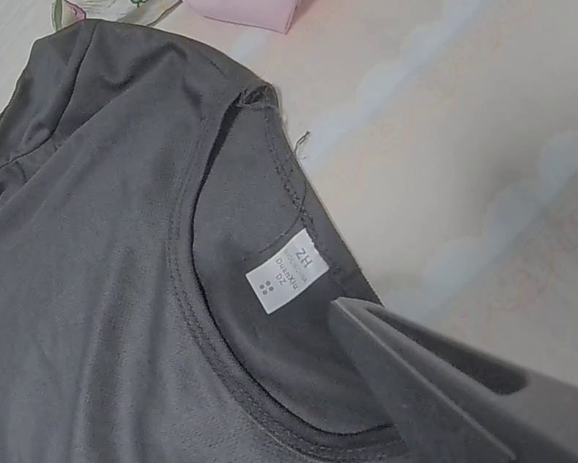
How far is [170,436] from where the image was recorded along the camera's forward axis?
0.16 meters

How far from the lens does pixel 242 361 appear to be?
16.1 centimetres

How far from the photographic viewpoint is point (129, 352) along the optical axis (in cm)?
17.1

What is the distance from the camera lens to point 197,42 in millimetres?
193

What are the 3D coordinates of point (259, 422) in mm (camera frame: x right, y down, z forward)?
(-7, 75, 151)

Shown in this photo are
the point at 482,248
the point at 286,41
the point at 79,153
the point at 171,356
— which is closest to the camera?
the point at 482,248

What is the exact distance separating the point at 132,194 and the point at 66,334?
0.09 meters

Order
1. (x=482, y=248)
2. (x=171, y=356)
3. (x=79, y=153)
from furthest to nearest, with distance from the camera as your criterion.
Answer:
(x=79, y=153) → (x=171, y=356) → (x=482, y=248)

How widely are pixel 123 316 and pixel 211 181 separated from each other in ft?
0.26

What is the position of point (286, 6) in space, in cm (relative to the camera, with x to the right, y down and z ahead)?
(0.5, -11.4, 17.9)

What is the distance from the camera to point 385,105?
16.7cm

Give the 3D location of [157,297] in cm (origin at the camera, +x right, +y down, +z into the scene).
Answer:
(-5.9, 3.3, 17.5)

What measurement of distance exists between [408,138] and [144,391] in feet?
0.52

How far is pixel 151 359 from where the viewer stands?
16.9cm

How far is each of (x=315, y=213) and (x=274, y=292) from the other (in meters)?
0.04

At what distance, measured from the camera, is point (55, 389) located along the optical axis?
182 mm

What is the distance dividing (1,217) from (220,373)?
20.3 cm

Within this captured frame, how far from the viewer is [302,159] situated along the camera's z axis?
17.5cm

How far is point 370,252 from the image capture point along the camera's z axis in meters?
0.16

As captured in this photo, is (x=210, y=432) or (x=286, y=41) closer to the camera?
(x=210, y=432)

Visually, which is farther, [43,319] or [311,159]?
[43,319]

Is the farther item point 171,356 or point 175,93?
point 175,93

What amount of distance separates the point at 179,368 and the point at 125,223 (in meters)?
0.08
